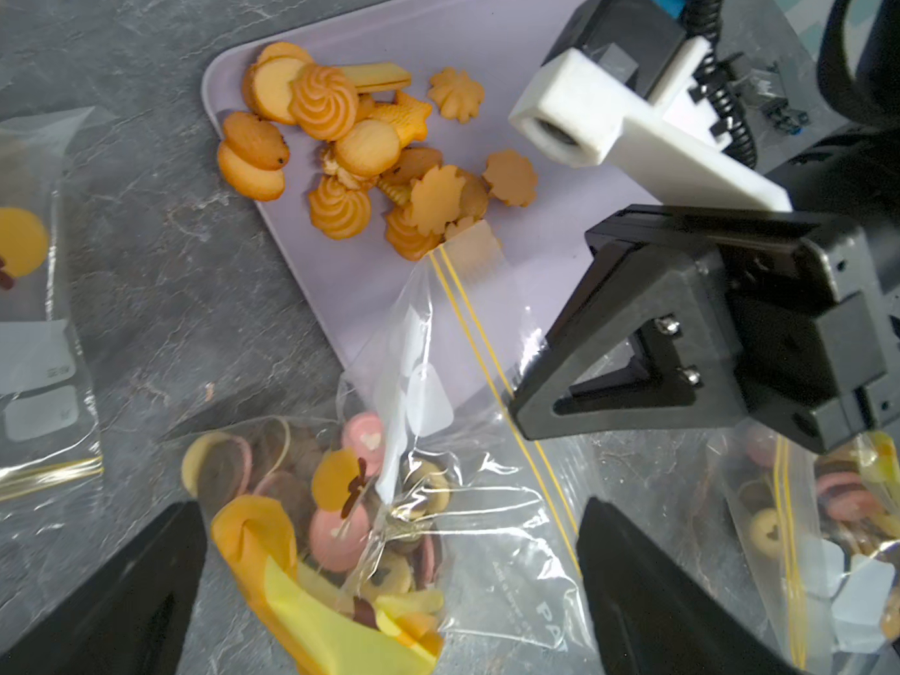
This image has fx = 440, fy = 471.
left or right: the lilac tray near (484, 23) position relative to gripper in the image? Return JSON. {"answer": "right"}
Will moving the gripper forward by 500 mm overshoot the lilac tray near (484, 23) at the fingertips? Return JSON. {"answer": true}
